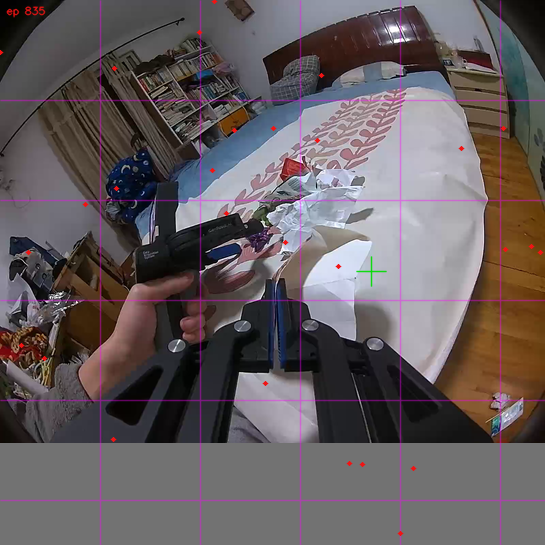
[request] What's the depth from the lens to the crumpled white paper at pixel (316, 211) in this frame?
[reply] 26.3 centimeters
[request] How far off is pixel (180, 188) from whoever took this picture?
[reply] 114.8 centimeters
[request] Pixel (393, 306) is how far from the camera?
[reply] 17.0 centimeters
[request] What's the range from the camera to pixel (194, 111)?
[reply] 207.1 centimeters
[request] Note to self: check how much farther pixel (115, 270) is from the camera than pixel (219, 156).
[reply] 78.9 centimeters
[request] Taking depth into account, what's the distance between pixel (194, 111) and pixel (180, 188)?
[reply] 154.7 centimeters
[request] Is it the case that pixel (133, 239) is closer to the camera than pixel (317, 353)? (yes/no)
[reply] no
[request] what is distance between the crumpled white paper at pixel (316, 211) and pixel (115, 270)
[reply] 268.7 centimeters
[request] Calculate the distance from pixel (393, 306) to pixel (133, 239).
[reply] 271.1 centimeters
